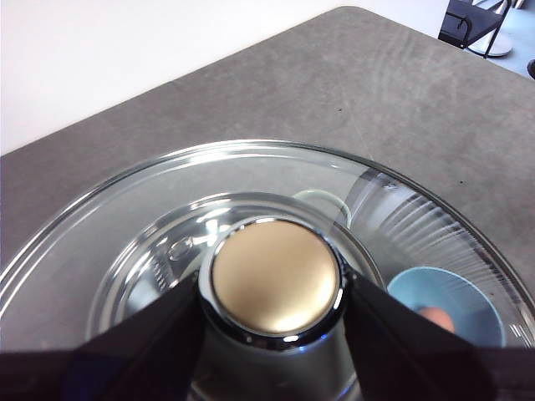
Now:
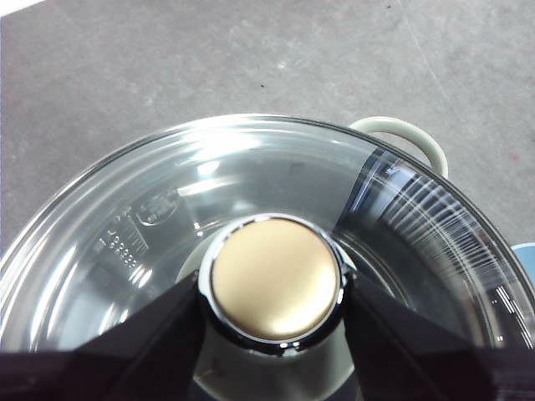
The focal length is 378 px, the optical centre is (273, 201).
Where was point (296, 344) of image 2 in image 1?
moved
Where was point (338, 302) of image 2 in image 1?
moved
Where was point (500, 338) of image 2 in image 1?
hidden
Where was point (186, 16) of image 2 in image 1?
[195, 123]
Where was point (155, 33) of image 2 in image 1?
[173, 136]
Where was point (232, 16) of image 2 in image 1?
[228, 121]
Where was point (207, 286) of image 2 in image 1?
moved
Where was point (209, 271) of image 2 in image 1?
moved
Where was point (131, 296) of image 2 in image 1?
hidden
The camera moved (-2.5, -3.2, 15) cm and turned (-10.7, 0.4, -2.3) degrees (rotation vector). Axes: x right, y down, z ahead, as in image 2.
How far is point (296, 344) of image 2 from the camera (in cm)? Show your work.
In image 1: it moved, so can't triangulate
Depth ≈ 9.6 cm
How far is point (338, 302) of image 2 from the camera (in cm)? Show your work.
In image 1: it moved, so can't triangulate
Depth ≈ 10.3 cm
